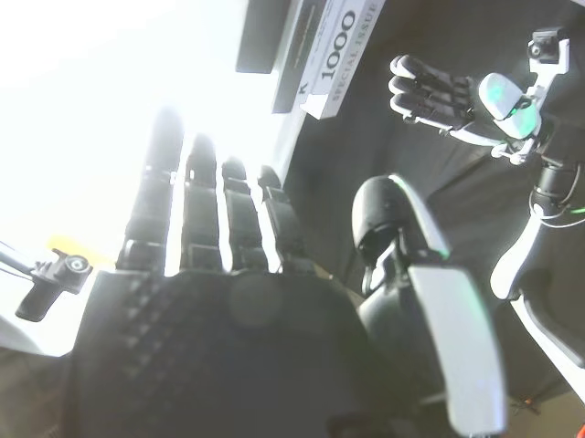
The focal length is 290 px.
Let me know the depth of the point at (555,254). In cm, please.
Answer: 50.0 centimeters or so.
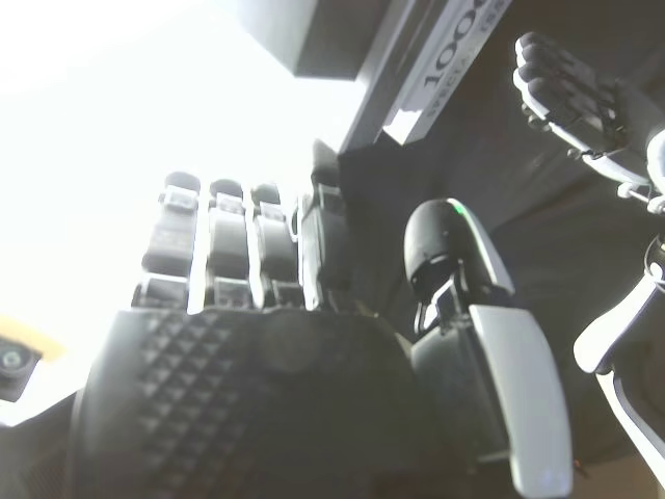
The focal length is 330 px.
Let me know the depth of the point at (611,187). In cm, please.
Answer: 59.5 centimeters or so.
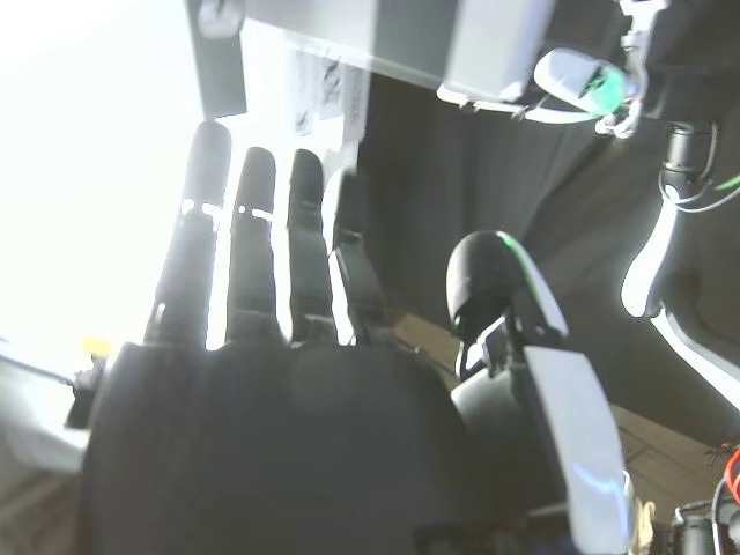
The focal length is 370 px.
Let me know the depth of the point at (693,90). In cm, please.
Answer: 37.2 centimeters or so.
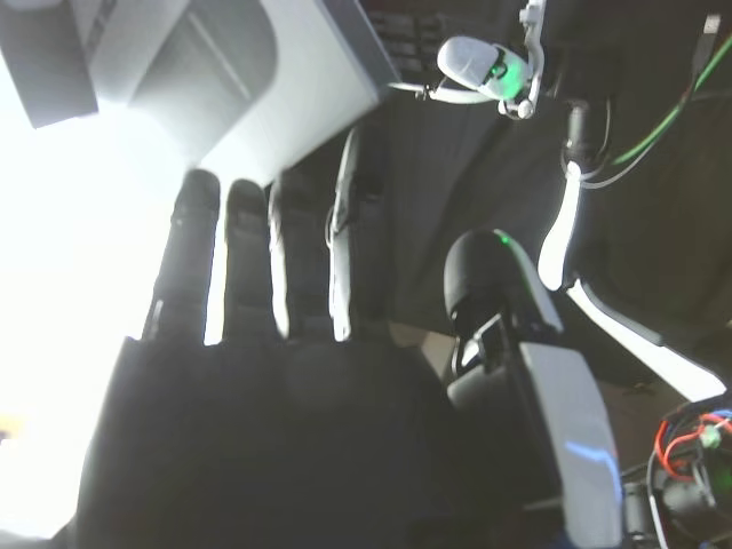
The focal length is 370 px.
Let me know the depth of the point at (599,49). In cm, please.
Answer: 37.3 centimeters or so.
